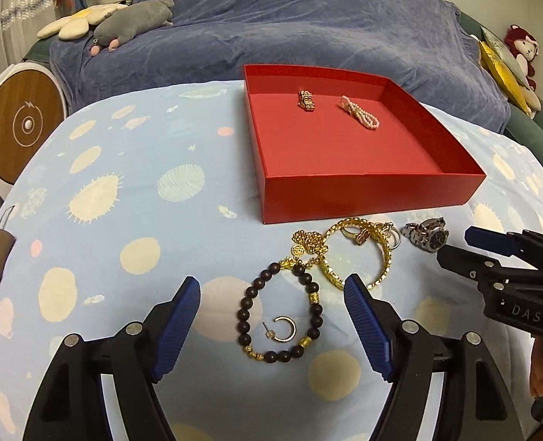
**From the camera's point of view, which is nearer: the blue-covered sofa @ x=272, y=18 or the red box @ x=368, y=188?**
red box

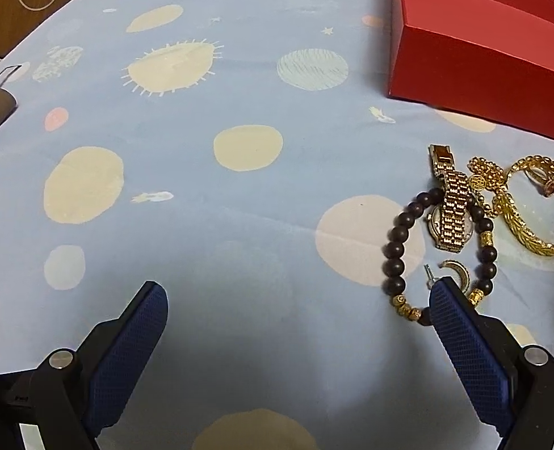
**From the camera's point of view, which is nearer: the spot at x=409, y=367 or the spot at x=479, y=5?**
spot at x=409, y=367

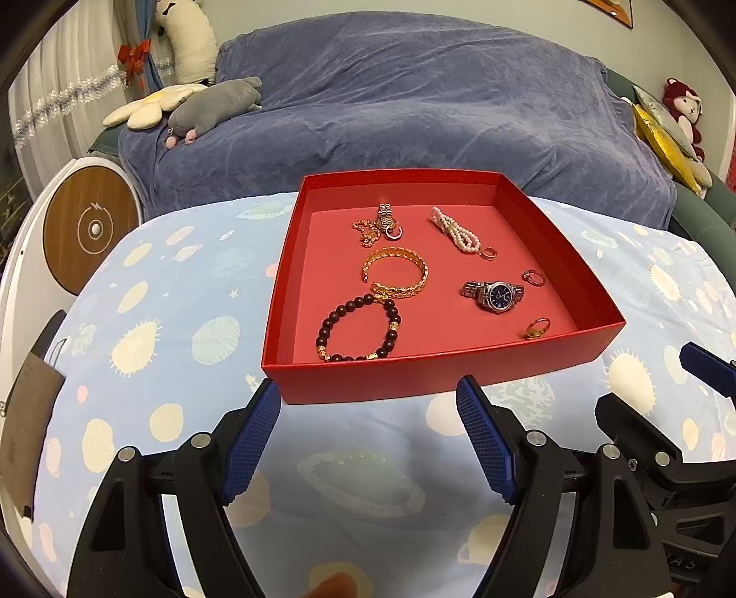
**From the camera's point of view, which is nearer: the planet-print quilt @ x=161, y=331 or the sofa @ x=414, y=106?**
planet-print quilt

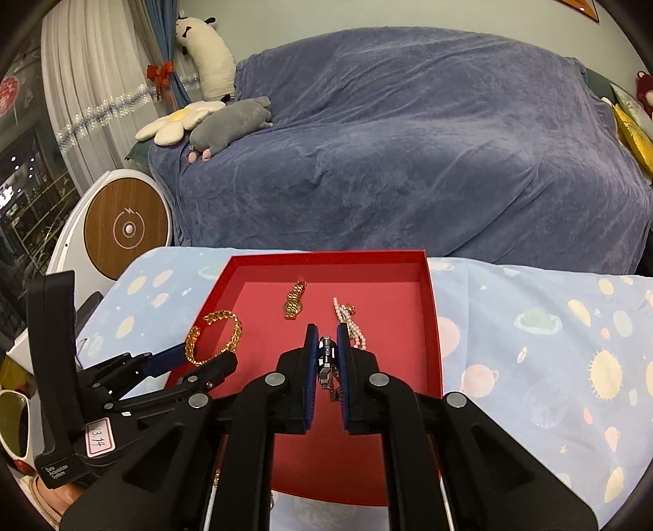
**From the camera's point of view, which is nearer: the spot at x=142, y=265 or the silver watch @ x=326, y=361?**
silver watch @ x=326, y=361

